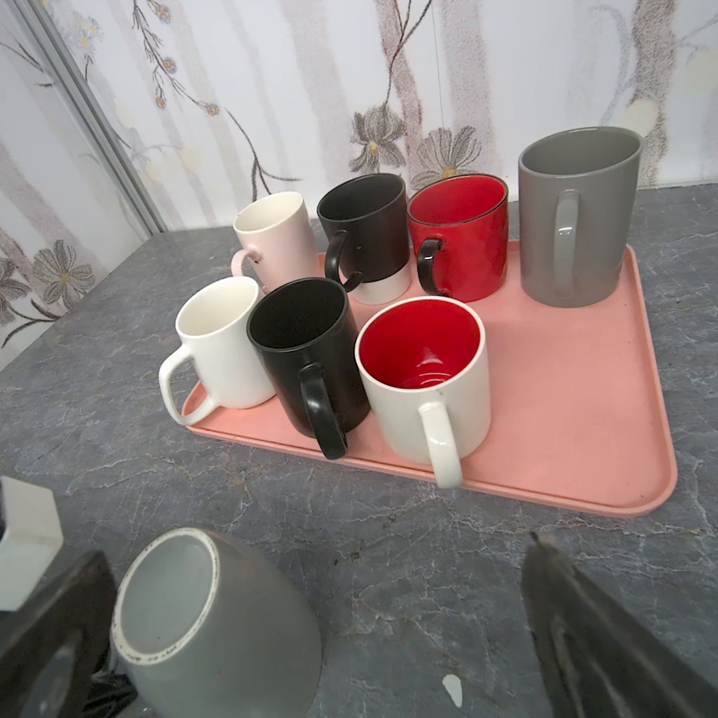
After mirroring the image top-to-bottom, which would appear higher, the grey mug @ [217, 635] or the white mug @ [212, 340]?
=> The grey mug.
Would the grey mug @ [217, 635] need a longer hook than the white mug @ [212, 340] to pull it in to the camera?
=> No.
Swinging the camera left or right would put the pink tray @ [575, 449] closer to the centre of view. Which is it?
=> Right.
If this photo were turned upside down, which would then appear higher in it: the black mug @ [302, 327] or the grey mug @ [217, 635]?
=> The grey mug.
